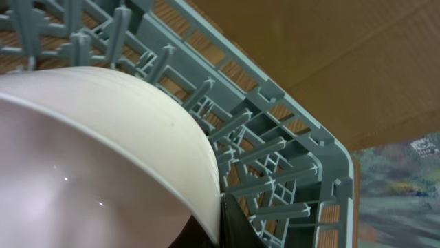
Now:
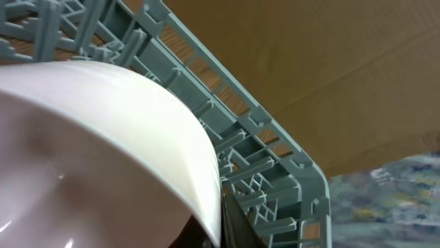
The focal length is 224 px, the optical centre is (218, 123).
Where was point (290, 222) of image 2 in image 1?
[303, 208]
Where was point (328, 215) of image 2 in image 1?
[350, 198]
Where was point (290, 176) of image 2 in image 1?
[309, 154]
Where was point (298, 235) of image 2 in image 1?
[315, 217]
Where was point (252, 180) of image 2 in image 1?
[267, 160]
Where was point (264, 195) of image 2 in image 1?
[272, 181]
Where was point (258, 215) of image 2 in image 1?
[273, 196]
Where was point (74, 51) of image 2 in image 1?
[66, 37]
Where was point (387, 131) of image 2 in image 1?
[434, 96]
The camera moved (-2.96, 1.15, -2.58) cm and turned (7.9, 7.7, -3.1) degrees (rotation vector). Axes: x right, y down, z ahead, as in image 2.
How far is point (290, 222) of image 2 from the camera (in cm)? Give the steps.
In image 1: (303, 208)
Lens distortion: small
Without the rotation = (303, 208) rotated by (-7.9, -7.7, 3.1) degrees = (269, 245)
Shift in y = 245 − 222 = 23 px
Pixels from centre = 245 − 123 = 122 px
Depth = (focal length × move down − pixels from centre × move ahead) / shift = (224 × 1.15 − 122 × (-2.58)) / 23 = (257.6 − (-314.76)) / 23 = 572.36 / 23 = 24.9 cm
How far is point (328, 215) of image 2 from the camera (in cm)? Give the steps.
In image 1: (350, 198)
Lens distortion: small
Without the rotation = (350, 198) rotated by (-7.9, -7.7, 3.1) degrees = (314, 234)
Shift in y = 234 − 215 = 19 px
Pixels from centre = 234 − 123 = 111 px
Depth = (focal length × move down − pixels from centre × move ahead) / shift = (224 × 1.15 − 111 × (-2.58)) / 19 = (257.6 − (-286.38)) / 19 = 543.98 / 19 = 28.6 cm
